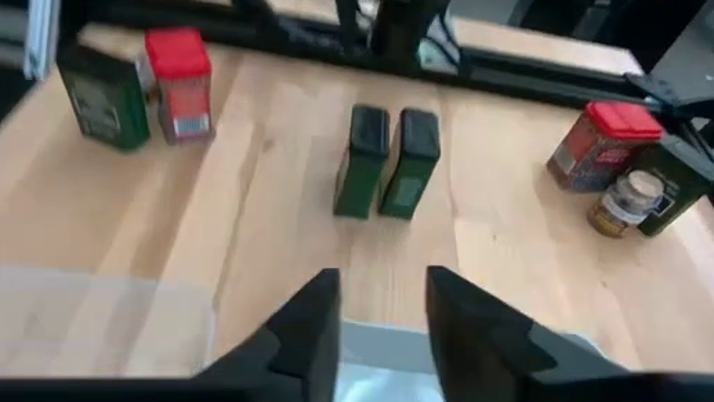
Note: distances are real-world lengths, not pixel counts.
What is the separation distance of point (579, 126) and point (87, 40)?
533 mm

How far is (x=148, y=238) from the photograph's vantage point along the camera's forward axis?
34.3cm

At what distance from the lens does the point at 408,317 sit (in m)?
0.342

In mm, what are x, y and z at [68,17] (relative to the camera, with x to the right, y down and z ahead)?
(-318, -202, 476)

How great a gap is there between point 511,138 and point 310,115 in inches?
9.04

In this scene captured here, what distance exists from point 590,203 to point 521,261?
127 millimetres

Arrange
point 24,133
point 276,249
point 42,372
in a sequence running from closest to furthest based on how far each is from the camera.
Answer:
point 42,372
point 276,249
point 24,133

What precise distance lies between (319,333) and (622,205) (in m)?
0.423

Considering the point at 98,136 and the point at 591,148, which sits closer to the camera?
the point at 98,136

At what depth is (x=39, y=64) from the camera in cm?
43.7

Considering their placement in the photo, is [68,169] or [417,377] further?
[68,169]

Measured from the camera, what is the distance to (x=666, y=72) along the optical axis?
2.644 metres

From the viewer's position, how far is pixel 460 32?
64.8cm

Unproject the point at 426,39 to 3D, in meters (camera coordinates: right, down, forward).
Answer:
(0.084, -0.198, 0.556)

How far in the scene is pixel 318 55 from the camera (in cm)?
53.5

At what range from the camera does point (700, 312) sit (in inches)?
15.73

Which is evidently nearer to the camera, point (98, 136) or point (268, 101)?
point (98, 136)

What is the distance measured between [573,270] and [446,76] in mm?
270

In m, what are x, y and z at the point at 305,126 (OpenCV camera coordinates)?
(-0.054, -0.077, 0.463)

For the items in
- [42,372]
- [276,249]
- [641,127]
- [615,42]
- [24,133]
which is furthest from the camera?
[615,42]

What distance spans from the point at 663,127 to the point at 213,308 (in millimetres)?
588

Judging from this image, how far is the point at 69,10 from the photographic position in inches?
18.64

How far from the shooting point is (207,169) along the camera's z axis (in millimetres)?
400
